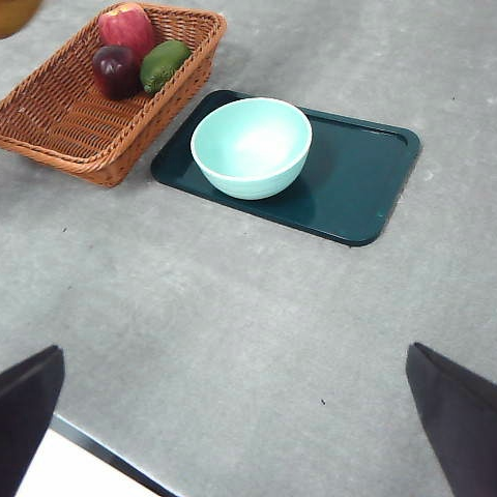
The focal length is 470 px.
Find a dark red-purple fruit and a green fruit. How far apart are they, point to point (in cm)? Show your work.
Dark red-purple fruit: at (115, 69), depth: about 56.3 cm
Green fruit: at (163, 62), depth: about 56.0 cm
Offset across the image: about 5.8 cm
Depth offset = 56.3 - 56.0 = 0.3 cm
Straight-line distance = sqrt(offset across the image^2 + depth offset^2) = sqrt(5.8^2 + 0.3^2) = 5.8 cm
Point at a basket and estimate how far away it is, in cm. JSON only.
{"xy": [93, 104], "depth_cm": 61.1}
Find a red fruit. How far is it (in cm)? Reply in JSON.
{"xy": [128, 25], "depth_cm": 59.4}
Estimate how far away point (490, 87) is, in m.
0.537
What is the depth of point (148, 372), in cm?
39.5
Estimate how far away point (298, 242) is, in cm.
45.1
